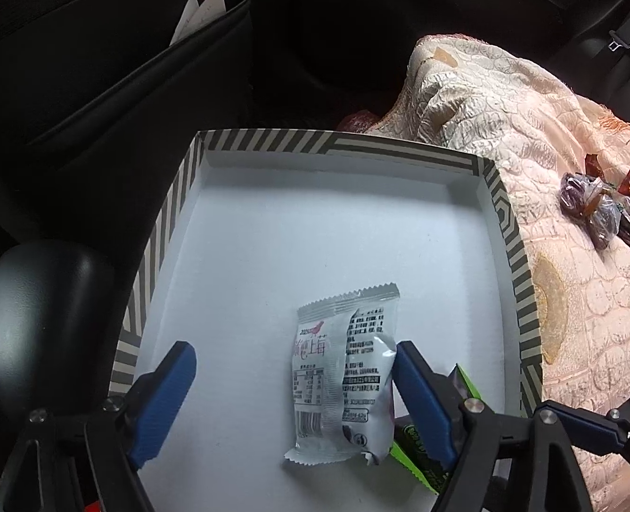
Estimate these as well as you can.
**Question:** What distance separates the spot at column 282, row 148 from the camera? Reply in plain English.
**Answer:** The distance from the camera to the spot at column 282, row 148 is 19.5 cm.

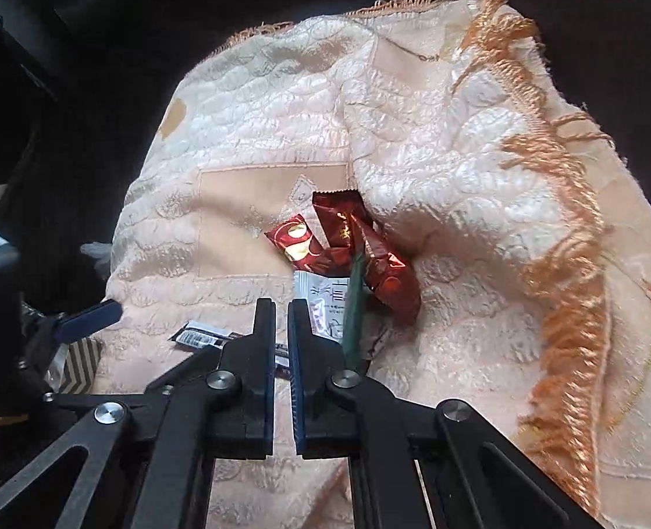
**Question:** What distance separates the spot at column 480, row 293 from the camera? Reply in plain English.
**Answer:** The distance from the camera to the spot at column 480, row 293 is 18.0 cm.

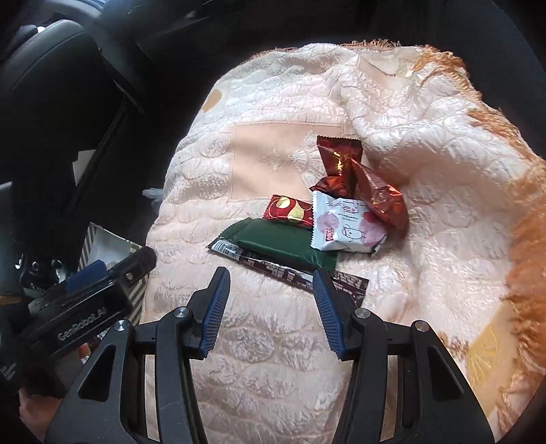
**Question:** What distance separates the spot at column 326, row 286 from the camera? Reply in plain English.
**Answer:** The distance from the camera to the spot at column 326, row 286 is 9.7 cm.

